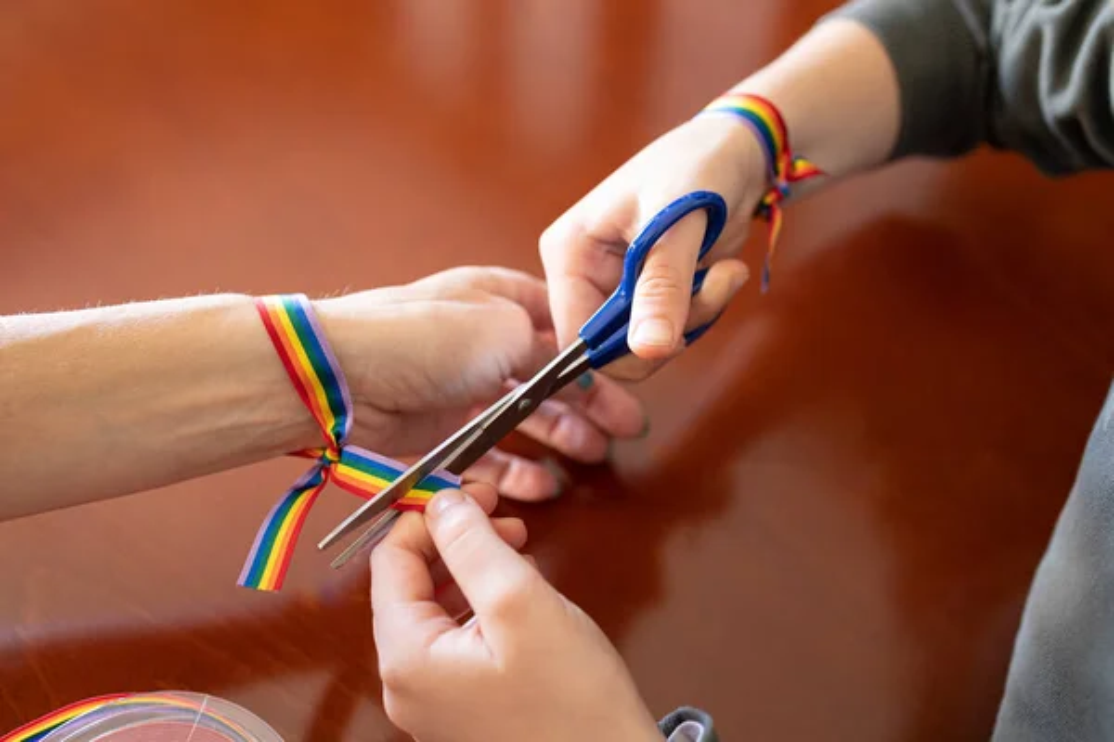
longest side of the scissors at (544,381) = 170 mm
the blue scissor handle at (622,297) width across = 35 mm
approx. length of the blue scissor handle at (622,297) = 66 mm
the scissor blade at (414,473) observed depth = 466 mm
